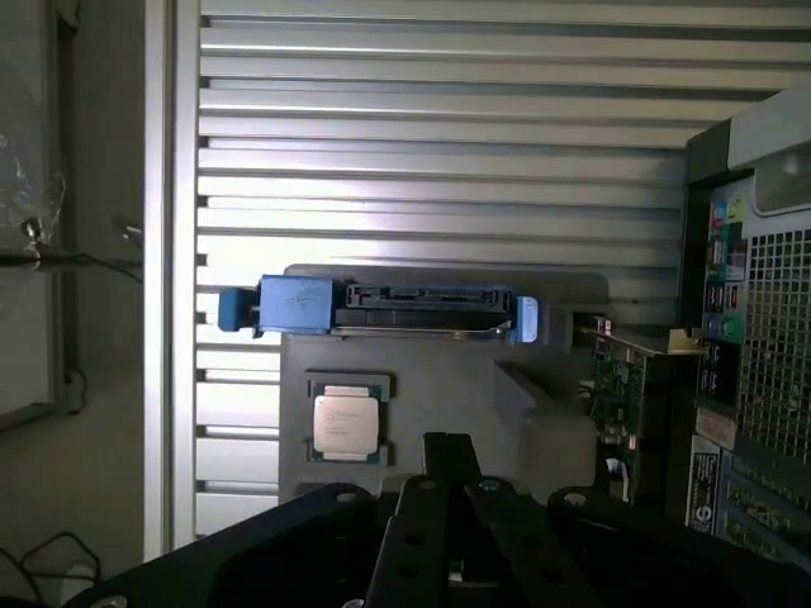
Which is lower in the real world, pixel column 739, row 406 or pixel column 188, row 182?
pixel column 188, row 182
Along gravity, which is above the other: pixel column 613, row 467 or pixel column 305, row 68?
pixel column 613, row 467
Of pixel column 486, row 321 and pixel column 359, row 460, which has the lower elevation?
pixel column 359, row 460
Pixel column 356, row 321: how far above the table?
~15.6 centimeters
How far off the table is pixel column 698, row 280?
~2.1 centimeters
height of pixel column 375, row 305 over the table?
~15.5 centimeters
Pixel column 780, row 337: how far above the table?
~8.6 centimeters
